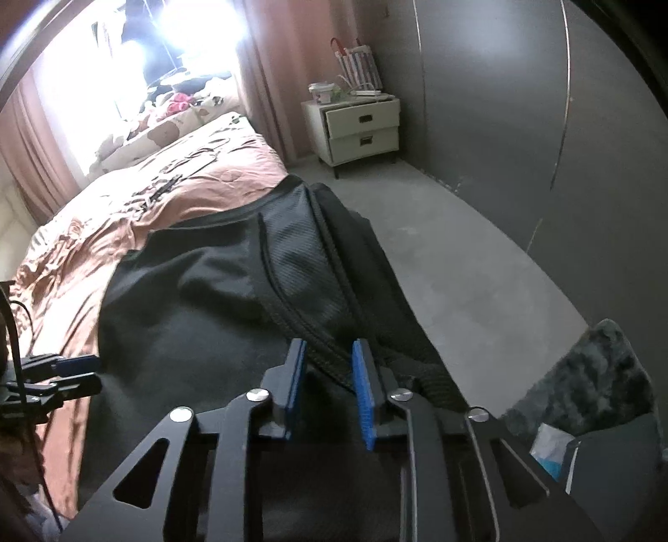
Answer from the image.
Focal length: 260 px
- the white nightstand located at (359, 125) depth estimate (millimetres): 1211
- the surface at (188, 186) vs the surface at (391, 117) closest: surface at (188, 186)
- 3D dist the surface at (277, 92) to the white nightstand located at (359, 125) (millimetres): 543
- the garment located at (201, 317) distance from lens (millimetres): 174
